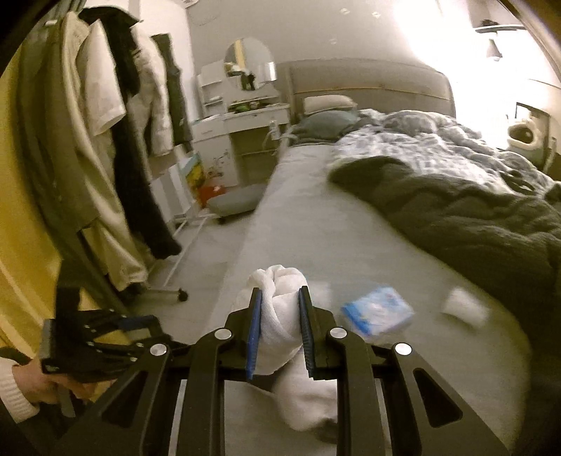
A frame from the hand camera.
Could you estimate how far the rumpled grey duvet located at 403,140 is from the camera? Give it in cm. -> Approx. 85.9 centimeters
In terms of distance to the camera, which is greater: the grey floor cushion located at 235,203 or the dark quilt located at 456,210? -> The grey floor cushion
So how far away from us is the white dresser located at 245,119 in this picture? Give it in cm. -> Approx. 140.7 centimeters
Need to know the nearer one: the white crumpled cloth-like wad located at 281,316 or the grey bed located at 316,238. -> The white crumpled cloth-like wad
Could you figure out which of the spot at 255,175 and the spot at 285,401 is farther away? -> The spot at 255,175
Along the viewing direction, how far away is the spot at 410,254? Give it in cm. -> Approx. 28.7 centimeters
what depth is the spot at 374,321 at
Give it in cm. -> Approx. 19.7 centimeters
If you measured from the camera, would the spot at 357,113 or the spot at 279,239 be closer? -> The spot at 279,239
